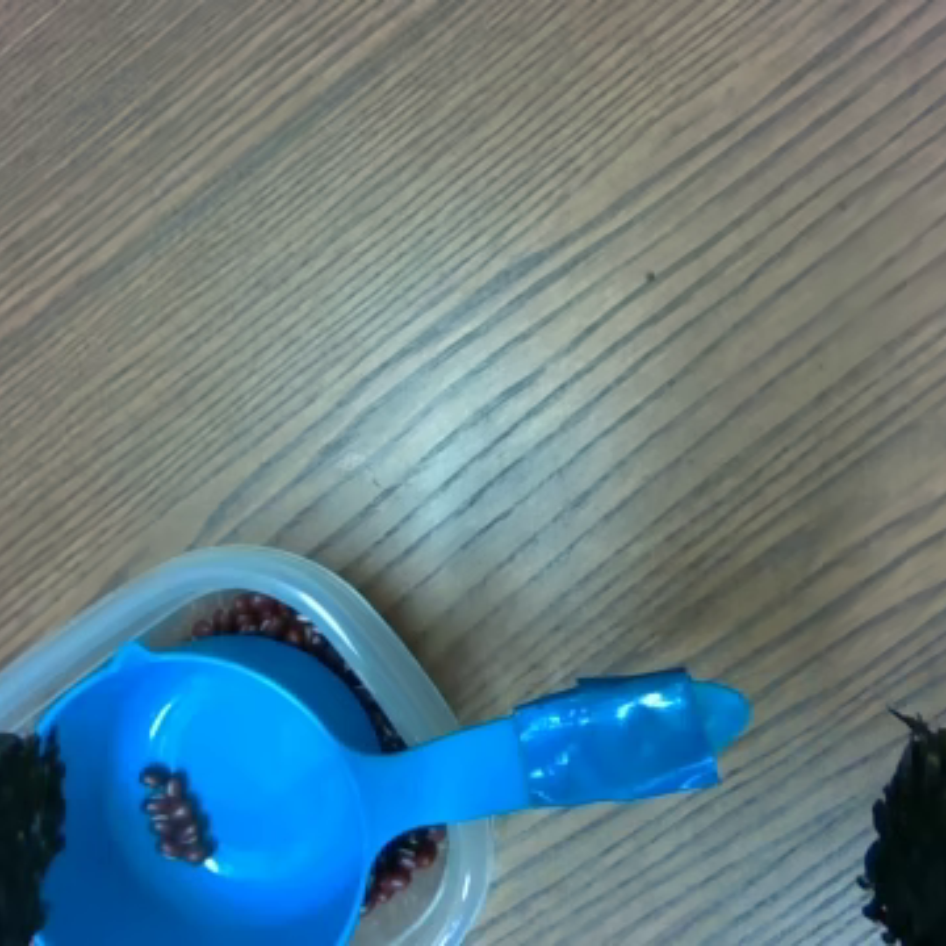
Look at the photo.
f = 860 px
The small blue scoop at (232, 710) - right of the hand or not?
nope
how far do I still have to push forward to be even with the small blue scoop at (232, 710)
approximately 0.114 m
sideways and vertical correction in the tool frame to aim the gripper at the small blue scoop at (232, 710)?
0.069 m to the left; 0.087 m down
